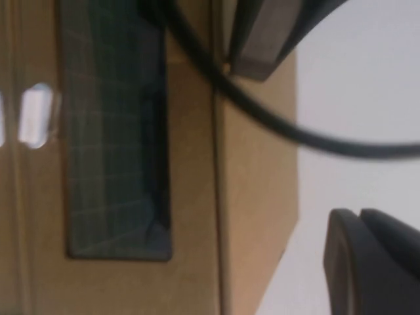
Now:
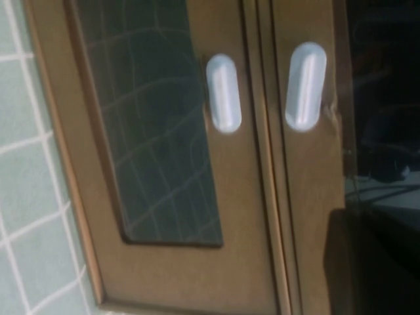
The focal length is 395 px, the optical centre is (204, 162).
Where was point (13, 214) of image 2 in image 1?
out of view
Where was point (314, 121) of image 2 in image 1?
[40, 140]
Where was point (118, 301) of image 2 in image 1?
out of view
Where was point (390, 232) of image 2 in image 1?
on the gripper
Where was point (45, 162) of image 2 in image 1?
out of view
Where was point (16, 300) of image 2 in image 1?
out of view
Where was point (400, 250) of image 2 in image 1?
on the gripper
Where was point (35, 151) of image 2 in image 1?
out of view
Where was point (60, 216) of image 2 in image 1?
out of view
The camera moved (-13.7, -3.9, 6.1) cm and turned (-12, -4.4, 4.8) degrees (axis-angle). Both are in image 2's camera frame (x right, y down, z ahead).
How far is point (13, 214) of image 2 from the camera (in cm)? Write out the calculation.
Same point in image 1: out of view, so can't triangulate
Estimated depth ≈ 24.1 cm
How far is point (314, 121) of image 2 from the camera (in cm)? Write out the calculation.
Same point in image 1: (40, 140)
Lens distortion: small
With the camera's turn undone = (40, 140) rotated by (12, 4.4, -4.8) degrees = (66, 70)
Shift in x = 66 - 314 = -248 px
Pixels from centre = 66 - 204 = -138 px
Depth = (focal length · move right - pixels from centre · move ahead) / shift = (395 · (-13.7) - (-138) · 6.1) / (-248) = (-5411.5 - (-841.8)) / (-248) = -4569.7 / (-248) = 18.4 cm
